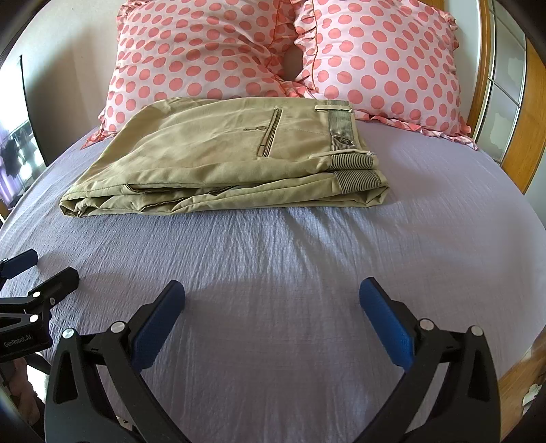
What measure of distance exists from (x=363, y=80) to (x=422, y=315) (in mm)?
332

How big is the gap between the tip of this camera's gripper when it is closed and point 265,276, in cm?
0.7

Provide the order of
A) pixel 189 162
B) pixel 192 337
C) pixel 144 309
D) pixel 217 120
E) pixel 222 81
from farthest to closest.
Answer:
1. pixel 222 81
2. pixel 217 120
3. pixel 189 162
4. pixel 192 337
5. pixel 144 309

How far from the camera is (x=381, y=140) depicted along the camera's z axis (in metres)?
0.254

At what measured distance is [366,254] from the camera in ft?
0.466

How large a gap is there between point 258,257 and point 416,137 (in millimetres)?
337

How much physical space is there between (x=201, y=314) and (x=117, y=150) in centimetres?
26.3

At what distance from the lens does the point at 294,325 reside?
0.111 metres

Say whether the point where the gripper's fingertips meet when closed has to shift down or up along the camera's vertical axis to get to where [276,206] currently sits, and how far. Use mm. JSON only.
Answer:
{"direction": "up", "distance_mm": 48}

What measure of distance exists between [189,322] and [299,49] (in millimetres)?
512

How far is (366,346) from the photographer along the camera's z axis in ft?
0.330

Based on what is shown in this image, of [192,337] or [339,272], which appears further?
[339,272]

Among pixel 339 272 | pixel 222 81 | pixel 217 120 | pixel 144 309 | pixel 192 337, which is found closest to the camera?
pixel 144 309

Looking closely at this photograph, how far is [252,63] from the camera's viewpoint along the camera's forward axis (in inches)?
12.19

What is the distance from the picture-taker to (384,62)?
229 millimetres

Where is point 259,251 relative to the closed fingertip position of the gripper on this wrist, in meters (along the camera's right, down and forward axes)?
(-0.011, -0.015, 0.014)

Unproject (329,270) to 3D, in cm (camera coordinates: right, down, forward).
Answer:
(3.7, 3.4, 13.4)

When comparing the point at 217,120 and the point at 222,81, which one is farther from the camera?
the point at 222,81

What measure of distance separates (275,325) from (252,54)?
1.455 feet

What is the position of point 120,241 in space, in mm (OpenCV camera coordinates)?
(-131, 18, 142)

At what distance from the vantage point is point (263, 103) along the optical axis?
0.833ft

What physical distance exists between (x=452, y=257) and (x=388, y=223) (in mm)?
75

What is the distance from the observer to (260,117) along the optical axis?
0.229 m

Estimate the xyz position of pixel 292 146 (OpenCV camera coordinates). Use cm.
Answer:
(1.6, -6.9, 18.6)

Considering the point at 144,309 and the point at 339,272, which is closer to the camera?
the point at 144,309

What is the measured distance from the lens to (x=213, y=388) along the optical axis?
8.4cm

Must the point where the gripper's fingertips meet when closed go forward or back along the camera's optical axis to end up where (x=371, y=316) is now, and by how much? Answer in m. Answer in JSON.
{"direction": "back", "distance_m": 0.032}
